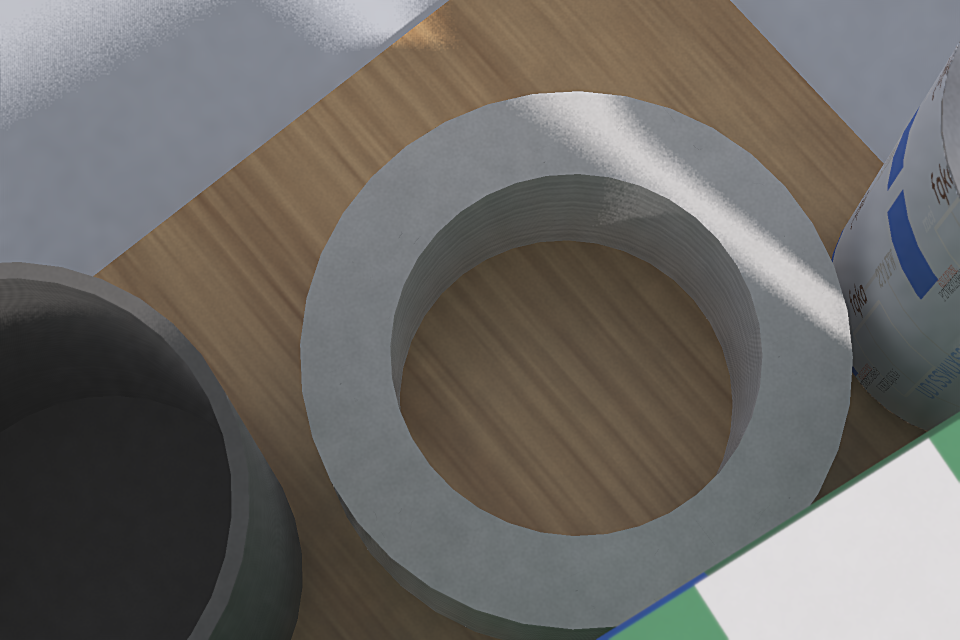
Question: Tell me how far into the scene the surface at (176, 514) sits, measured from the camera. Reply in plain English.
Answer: Measured from the camera, the surface at (176, 514) is 42.9cm away.

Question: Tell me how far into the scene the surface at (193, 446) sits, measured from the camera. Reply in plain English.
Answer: Measured from the camera, the surface at (193, 446) is 43.3cm away.

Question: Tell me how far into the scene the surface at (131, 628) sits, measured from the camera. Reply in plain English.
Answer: Measured from the camera, the surface at (131, 628) is 42.3cm away.

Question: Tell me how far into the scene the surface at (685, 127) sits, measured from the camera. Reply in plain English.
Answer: Measured from the camera, the surface at (685, 127) is 40.6cm away.

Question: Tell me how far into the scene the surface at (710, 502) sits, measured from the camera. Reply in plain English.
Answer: Measured from the camera, the surface at (710, 502) is 38.6cm away.

